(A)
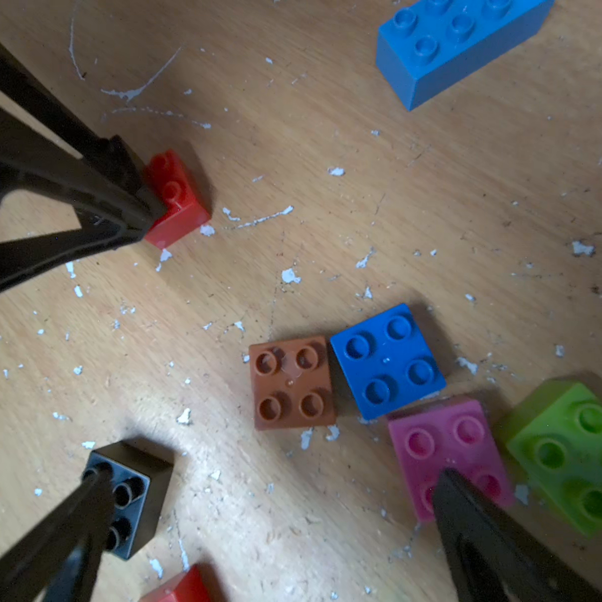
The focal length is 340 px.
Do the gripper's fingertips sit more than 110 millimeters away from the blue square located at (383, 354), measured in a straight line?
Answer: No
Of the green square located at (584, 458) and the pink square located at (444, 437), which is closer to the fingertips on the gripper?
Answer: pink square
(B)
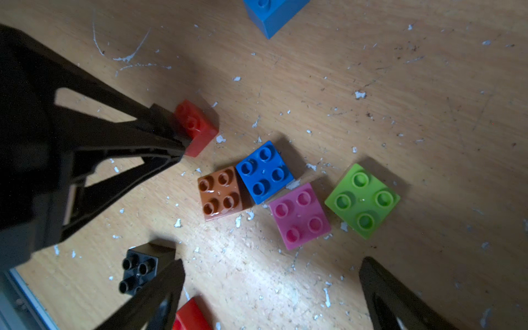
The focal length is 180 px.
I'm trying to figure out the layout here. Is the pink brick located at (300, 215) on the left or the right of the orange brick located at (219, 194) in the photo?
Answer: right
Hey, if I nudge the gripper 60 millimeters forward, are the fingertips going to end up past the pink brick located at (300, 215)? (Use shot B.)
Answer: Yes
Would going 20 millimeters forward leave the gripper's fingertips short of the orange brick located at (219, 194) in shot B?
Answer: Yes
